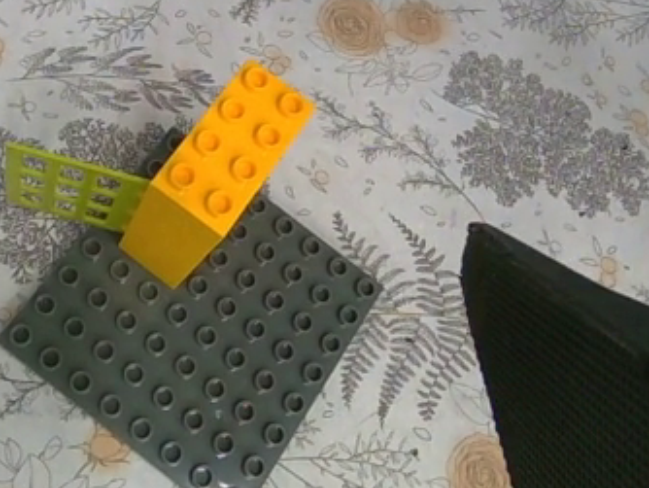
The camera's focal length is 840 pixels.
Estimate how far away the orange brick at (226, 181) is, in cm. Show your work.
True size ≈ 3.2 cm
Edges: (179, 146), (252, 201)
Size in the image = √((252 − 179)² + (201 − 146)²) = 91 px
Distance = focal length × true size / size in the image = 840 × 3.2 / 91 = 29.5 cm
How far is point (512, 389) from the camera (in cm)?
12.3
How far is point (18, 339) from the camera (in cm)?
35.1
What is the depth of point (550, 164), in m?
0.457
